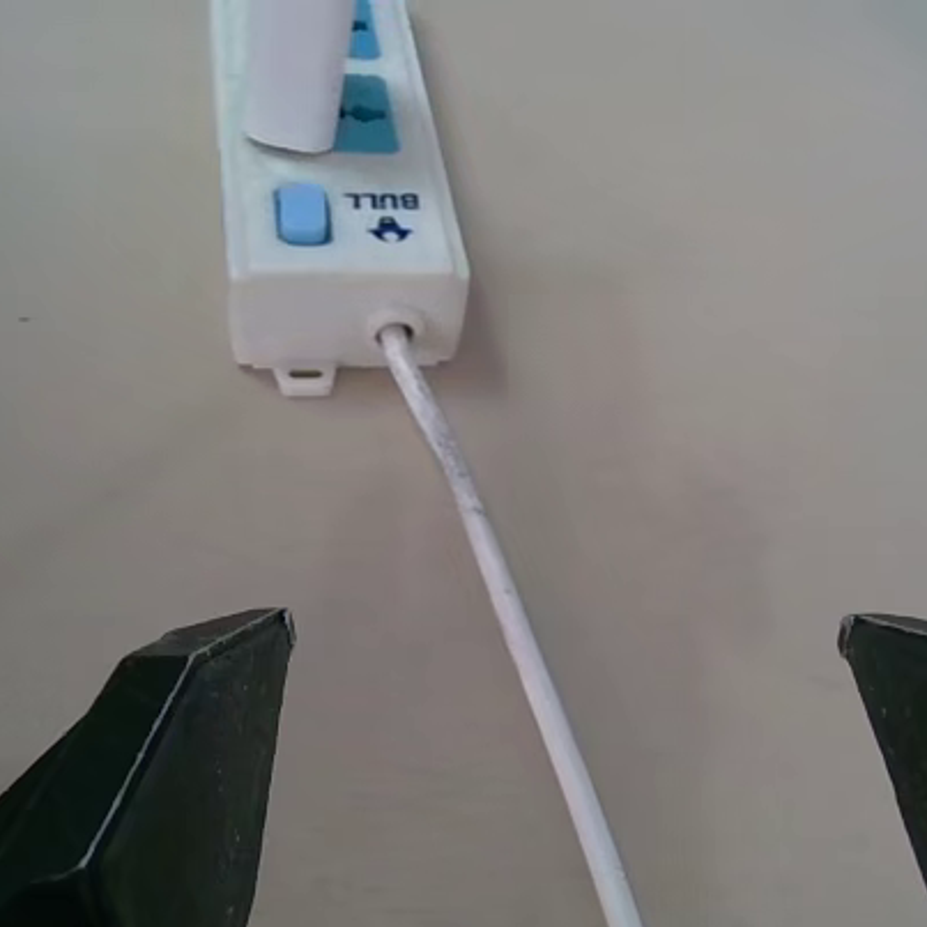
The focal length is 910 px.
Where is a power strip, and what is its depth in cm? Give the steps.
Location: (341, 235)
Opposite edges: (224, 201), (447, 188)
Span in the image = √((447 - 224)² + (201 - 188)²) = 223 px
Real span ≈ 5.4 cm
Depth = focal length · real span / span in the image = 910 · 5.4 / 223 = 22.0 cm
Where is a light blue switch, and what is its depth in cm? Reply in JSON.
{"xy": [302, 205], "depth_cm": 20.7}
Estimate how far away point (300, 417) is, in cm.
22.3
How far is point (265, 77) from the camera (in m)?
0.21
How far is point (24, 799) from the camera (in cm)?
6.2
